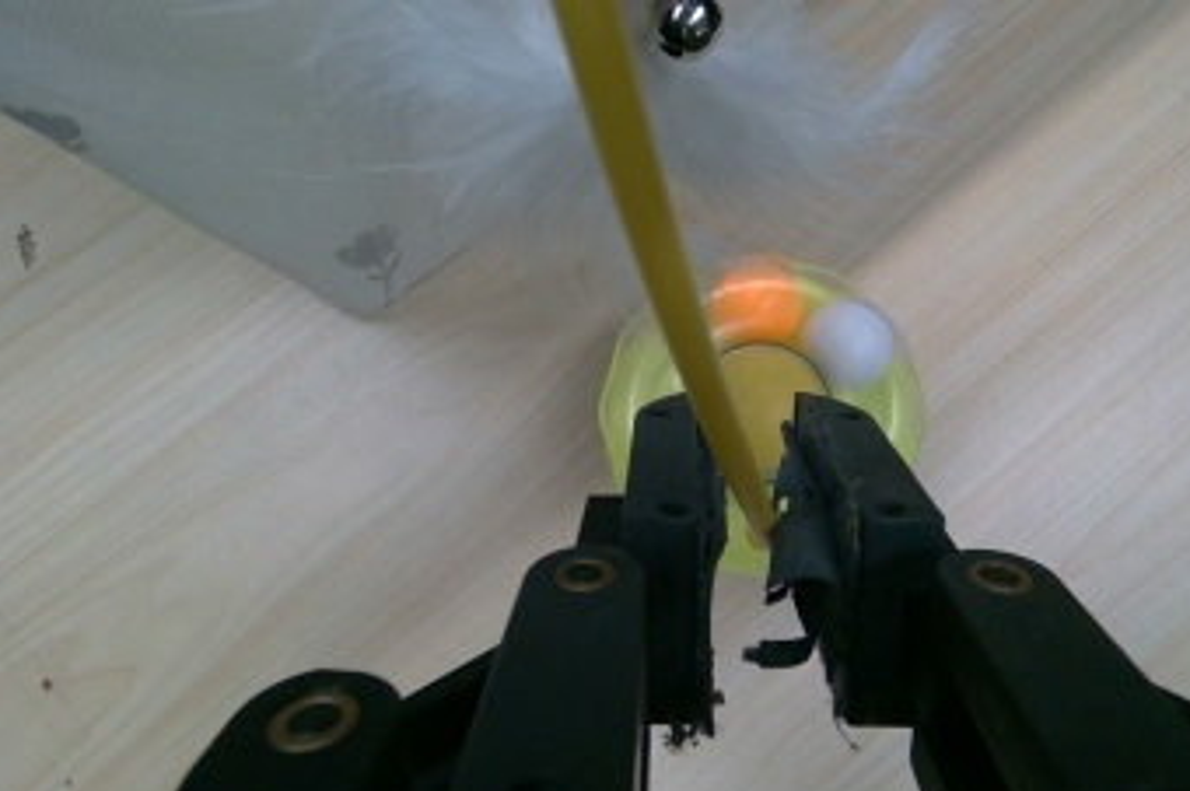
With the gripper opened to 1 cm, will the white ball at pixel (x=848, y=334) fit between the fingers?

no

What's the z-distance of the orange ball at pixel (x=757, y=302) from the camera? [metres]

about 0.188 m

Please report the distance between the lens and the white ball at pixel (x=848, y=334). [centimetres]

about 18.6 cm

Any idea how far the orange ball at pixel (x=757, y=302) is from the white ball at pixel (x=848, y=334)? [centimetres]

about 2.4 cm

